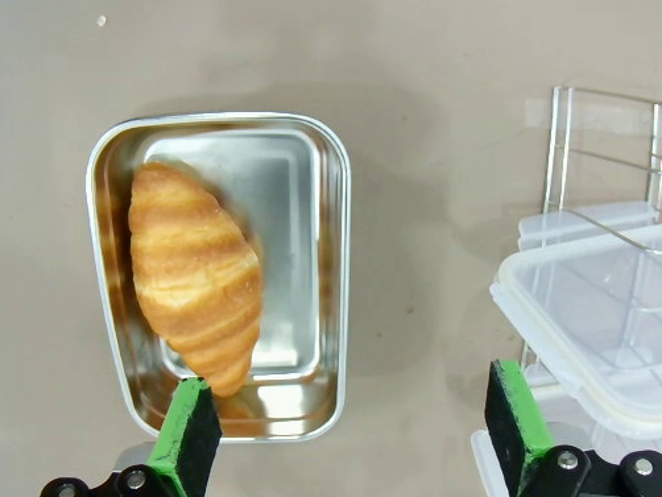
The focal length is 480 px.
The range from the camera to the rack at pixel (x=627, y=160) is 292 mm.
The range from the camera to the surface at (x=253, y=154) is 271 mm.
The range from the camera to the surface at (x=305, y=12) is 253 mm.
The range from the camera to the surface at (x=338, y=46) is 260 mm.
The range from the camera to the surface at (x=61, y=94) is 251 mm.
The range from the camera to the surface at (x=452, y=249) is 297 mm.
